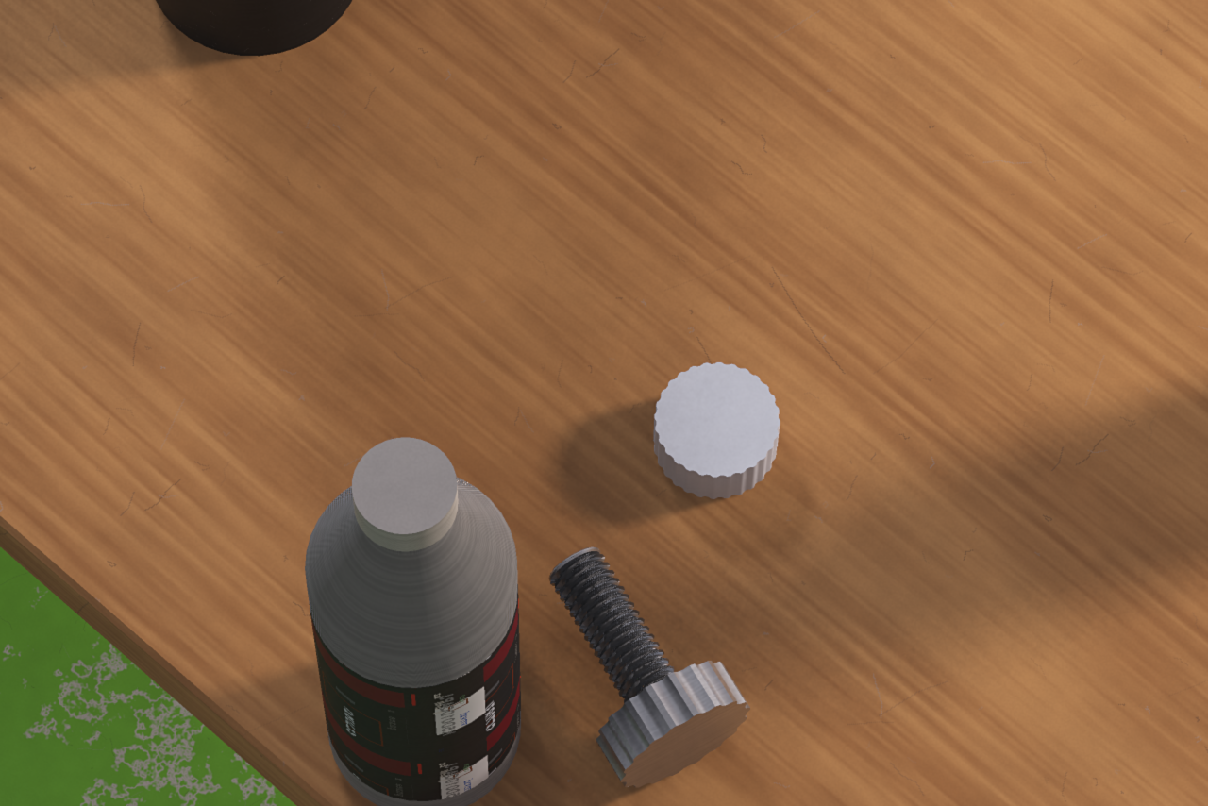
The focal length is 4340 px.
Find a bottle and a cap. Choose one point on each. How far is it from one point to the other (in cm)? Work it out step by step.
Bottle: at (416, 630), depth ≈ 126.8 cm
Cap: at (716, 430), depth ≈ 143.9 cm
Difference across the image ≈ 10.9 cm
Depth difference = 143.9 − 126.8 = 17.1 cm
Straight-line distance = √(difference across the image² + depth difference²) = √(10.9² + 17.1²) = 20.3 cm
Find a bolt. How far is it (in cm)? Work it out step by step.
Location: (653, 694)
Edges: (568, 557), (696, 762)
Apparent size = √((696 − 568)² + (762 − 557)²) = 242 px
Actual size ≈ 7.8 cm
Depth = focal length × actual size / apparent size = 4340 × 7.8 / 242 = 139.9 cm
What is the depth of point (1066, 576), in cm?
143.9
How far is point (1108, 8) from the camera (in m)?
1.528
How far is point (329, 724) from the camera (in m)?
1.378
